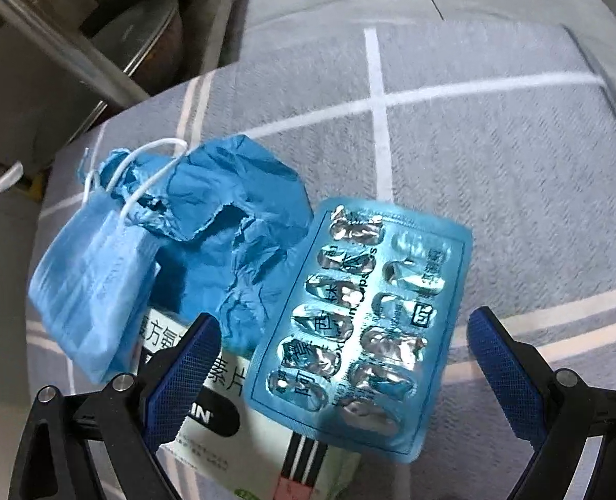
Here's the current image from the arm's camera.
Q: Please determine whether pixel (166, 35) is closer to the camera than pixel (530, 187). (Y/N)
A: N.
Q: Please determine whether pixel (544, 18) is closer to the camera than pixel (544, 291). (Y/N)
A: N.
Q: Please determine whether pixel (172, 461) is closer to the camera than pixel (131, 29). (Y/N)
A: Y.
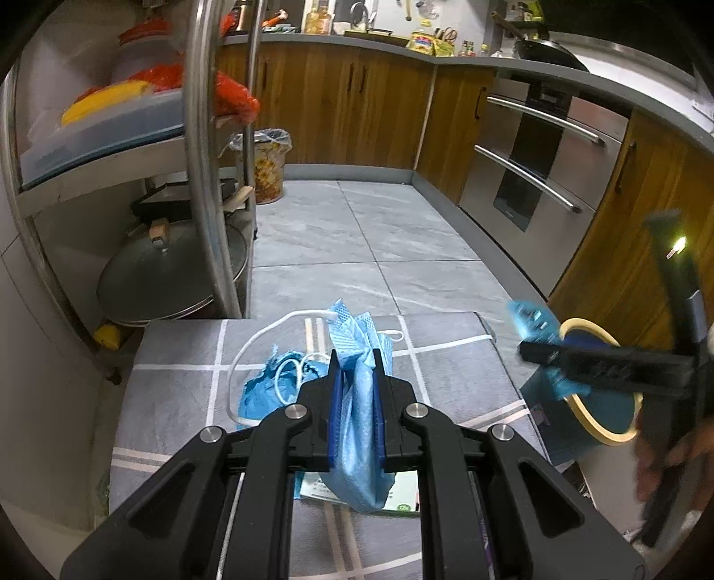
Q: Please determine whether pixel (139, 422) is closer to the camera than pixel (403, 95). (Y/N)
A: Y.
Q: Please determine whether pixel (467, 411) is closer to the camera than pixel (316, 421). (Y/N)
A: N.
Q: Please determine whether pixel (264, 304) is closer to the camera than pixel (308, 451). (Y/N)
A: N.
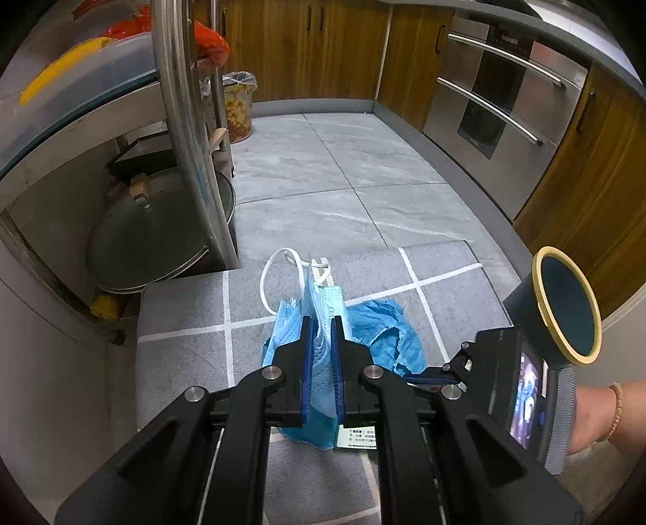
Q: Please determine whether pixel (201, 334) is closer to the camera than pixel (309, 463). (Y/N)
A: N.
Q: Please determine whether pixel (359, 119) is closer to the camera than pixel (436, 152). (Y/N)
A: N.
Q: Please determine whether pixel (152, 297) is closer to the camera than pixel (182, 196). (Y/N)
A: Y.
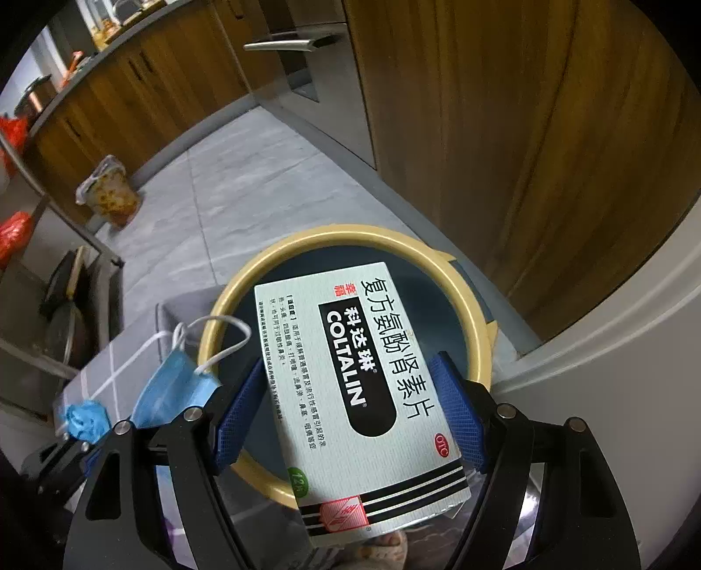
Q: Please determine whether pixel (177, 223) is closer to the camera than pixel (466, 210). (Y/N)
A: N.
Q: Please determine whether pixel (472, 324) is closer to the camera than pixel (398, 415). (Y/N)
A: N.
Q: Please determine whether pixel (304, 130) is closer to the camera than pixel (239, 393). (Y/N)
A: N.
